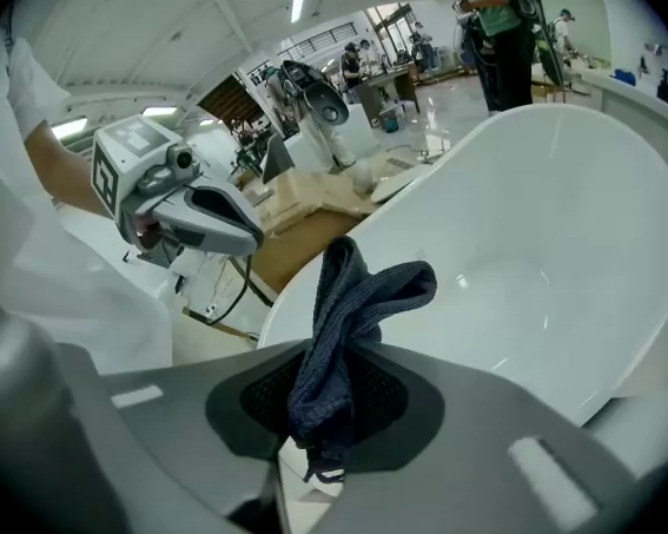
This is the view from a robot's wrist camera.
<question>Does the camera see point (443, 191) at a greater distance than point (432, 333)? Yes or no?</question>
<answer>No.</answer>
<question>Which is the more faraway one, point (434, 204) or point (469, 302)?</question>
<answer>point (469, 302)</answer>
<question>Please tell me the depth of point (417, 208) as seen from the camera. Report lengths in mm. Leave out the unit.</question>
<answer>480</answer>
